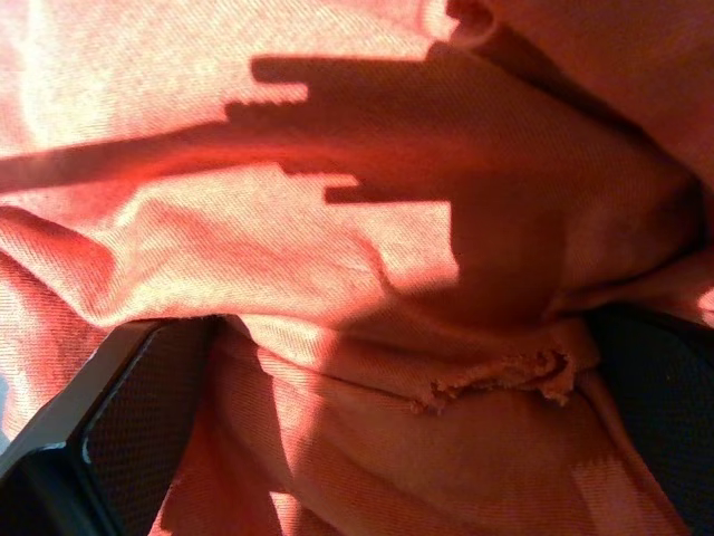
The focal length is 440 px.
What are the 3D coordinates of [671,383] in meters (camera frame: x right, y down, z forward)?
(0.059, 0.021, 0.081)

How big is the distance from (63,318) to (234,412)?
1.61 inches

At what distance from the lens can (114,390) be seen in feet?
0.223

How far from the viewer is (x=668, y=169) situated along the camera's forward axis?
0.080m

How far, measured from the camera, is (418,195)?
0.265ft

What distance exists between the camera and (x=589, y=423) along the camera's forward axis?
96 mm

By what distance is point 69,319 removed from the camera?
90 millimetres

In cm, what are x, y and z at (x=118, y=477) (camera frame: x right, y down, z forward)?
(-3.7, 3.2, 6.8)

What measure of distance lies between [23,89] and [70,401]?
2.34 inches

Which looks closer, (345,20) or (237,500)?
(345,20)

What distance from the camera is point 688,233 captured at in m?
0.087

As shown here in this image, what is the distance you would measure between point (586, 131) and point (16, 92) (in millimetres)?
105

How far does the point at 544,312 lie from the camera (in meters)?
0.094

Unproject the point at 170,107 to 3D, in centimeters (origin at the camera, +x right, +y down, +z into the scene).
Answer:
(-3.3, -2.9, 7.7)

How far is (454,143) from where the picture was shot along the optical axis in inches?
2.97

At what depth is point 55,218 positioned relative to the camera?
8.6cm

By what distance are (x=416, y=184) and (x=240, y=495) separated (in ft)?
0.260

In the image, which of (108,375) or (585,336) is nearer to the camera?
(108,375)

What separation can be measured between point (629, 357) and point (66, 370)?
0.117 metres
